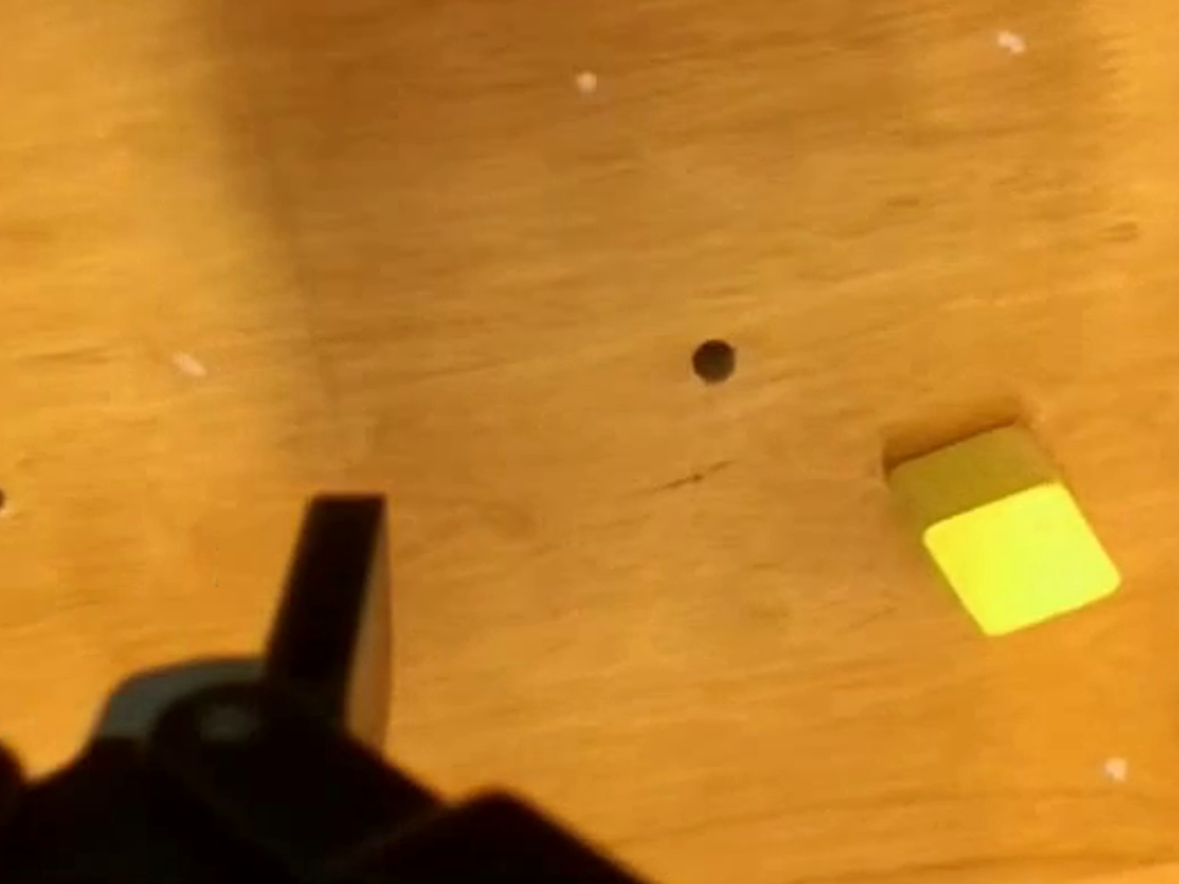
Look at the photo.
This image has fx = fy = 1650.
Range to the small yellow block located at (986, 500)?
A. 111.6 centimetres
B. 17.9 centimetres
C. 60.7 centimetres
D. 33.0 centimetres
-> D
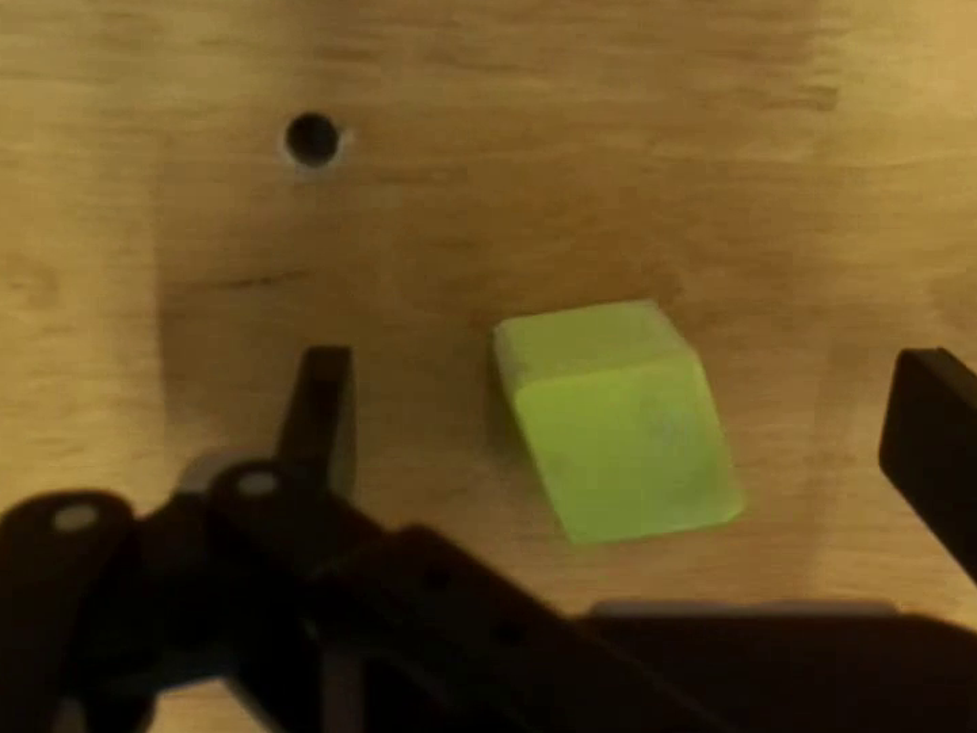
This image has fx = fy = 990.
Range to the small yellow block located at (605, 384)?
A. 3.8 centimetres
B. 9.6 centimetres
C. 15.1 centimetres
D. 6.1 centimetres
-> C
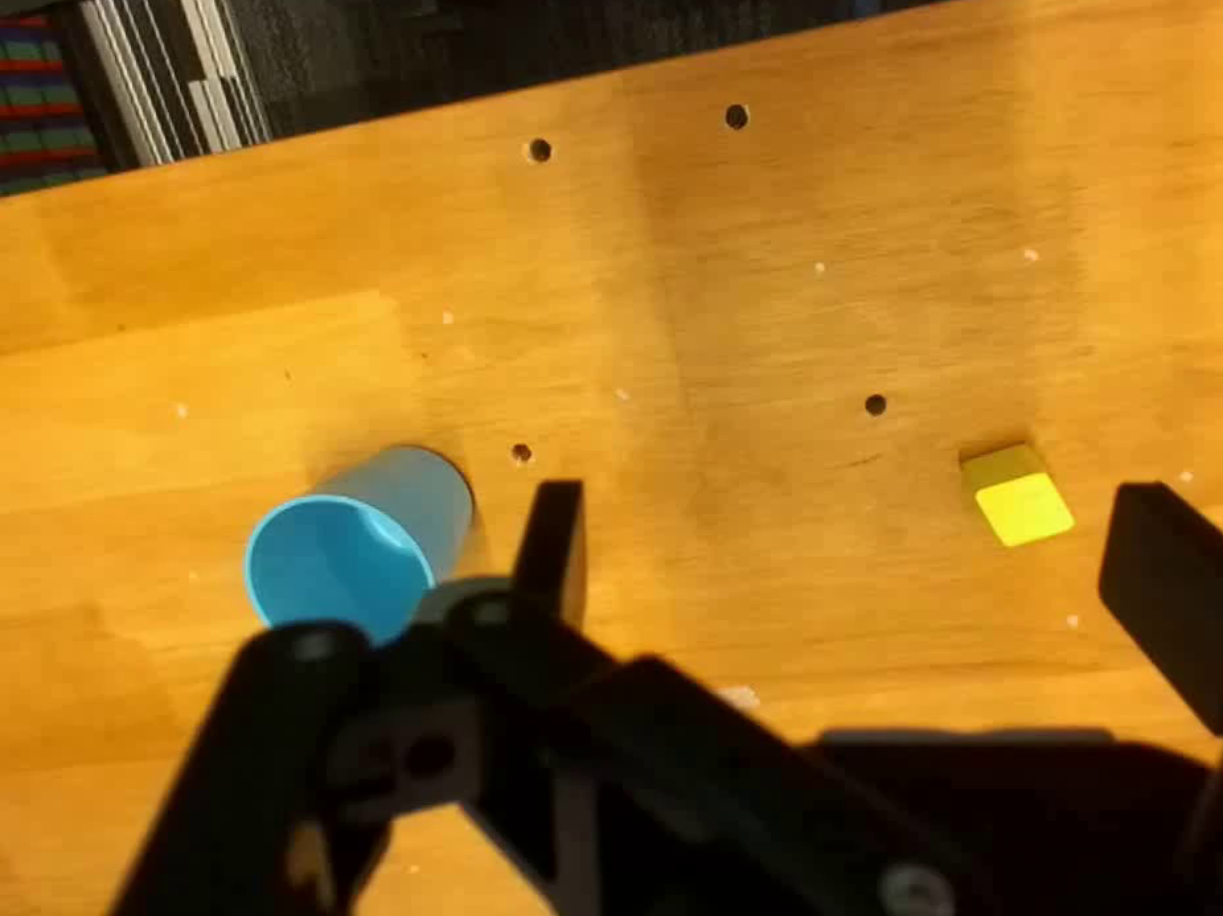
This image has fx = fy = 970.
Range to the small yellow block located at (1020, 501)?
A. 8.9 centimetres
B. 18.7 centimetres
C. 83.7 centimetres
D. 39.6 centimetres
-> D
